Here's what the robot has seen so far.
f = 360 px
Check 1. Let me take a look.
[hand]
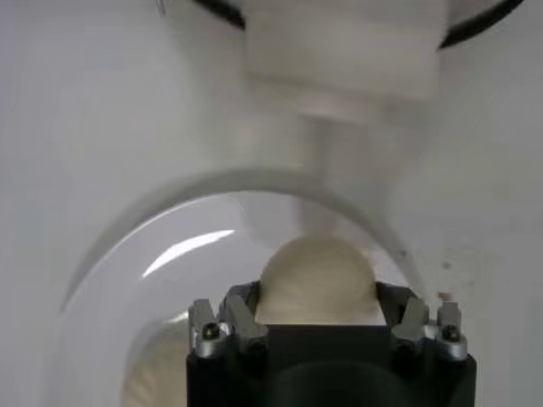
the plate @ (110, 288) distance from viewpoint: 33 centimetres
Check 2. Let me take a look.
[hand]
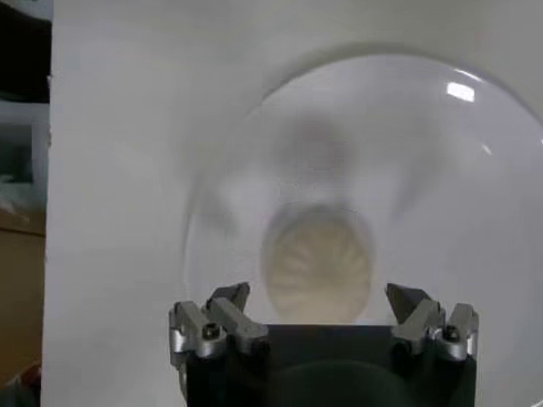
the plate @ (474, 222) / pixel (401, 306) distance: 13 centimetres
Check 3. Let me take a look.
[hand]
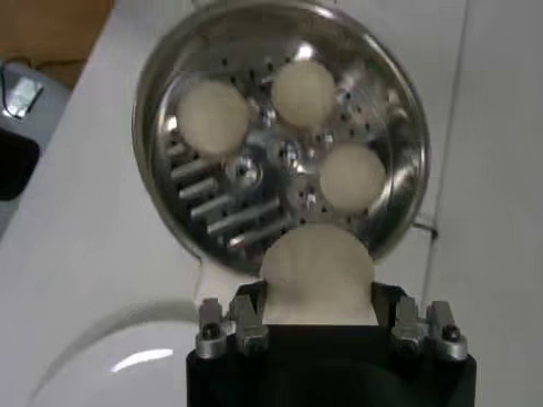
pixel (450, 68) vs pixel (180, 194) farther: pixel (450, 68)
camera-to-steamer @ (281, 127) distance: 42 centimetres
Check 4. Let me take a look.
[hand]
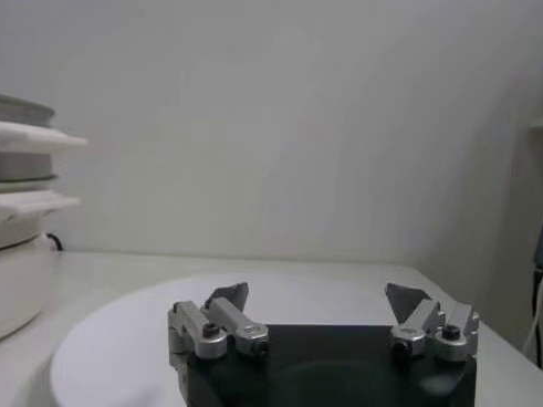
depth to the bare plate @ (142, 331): 35 centimetres
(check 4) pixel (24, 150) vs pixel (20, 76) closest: pixel (24, 150)
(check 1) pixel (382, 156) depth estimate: 37 centimetres
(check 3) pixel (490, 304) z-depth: 43 centimetres
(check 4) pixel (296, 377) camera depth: 13 centimetres
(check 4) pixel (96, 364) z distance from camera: 29 centimetres
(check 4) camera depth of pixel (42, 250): 40 centimetres
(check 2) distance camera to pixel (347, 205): 28 centimetres
